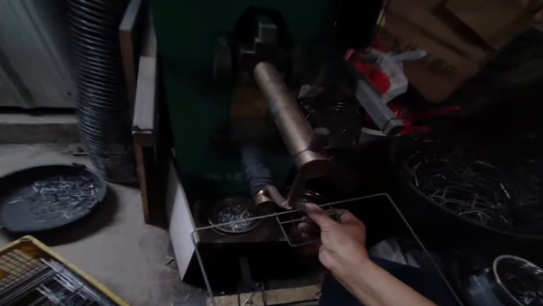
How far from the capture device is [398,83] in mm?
753

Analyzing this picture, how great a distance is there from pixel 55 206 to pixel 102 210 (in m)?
0.160

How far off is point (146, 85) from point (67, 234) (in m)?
1.160

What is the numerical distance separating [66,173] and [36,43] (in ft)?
1.983

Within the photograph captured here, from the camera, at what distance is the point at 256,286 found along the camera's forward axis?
0.776 meters

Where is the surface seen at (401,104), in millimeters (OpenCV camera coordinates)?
(421, -193, 966)

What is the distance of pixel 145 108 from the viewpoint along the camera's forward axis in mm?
417

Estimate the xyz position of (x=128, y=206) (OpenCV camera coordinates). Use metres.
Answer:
(-0.573, 0.292, 1.108)

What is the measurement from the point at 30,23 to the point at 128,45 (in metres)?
0.770

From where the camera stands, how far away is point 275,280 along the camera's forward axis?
93.7 centimetres

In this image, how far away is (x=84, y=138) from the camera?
102.5 cm

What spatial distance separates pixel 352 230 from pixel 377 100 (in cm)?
31.0

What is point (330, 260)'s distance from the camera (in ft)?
1.073

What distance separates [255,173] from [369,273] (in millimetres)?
339

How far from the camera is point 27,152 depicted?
1.281 metres

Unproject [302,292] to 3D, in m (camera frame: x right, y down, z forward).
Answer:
(0.098, 0.562, 0.774)

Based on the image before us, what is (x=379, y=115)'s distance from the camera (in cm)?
49.5

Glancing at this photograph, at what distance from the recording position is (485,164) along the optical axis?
72.4 centimetres
